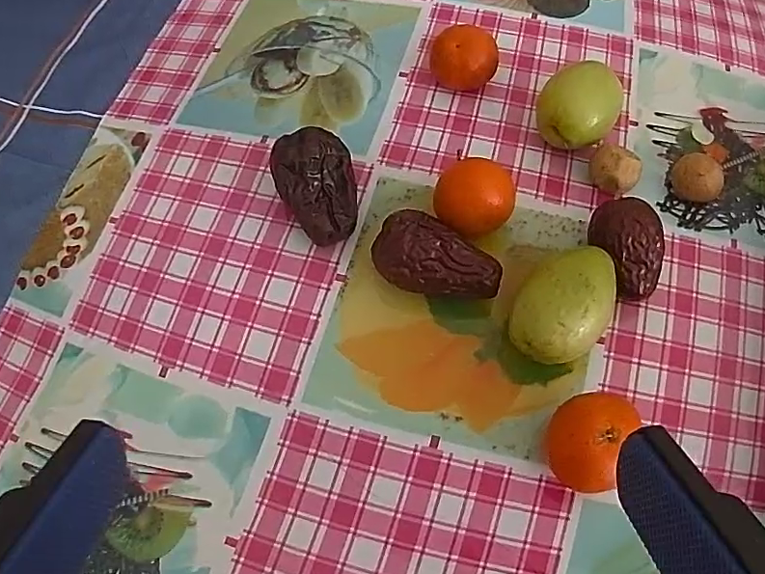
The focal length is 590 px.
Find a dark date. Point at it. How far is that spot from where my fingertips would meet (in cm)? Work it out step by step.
Where the fingertips would meet: at (364, 406), depth: about 13.1 cm
Dark date: at (310, 162), depth: about 25.8 cm
Forward = object depth - fingertip depth = 25.8 - 13.1 = 12.7 cm
Right of the fingertips: about -2.4 cm
Down from the fingertips: about -7.4 cm
Distance = sqrt(forward^2 + right^2 + down^2) = sqrt(12.7^2 + (-2.4)^2 + (-7.4)^2) = 14.9 cm
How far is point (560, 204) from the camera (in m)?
0.271
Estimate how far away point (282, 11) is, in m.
0.348
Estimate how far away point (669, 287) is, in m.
0.246
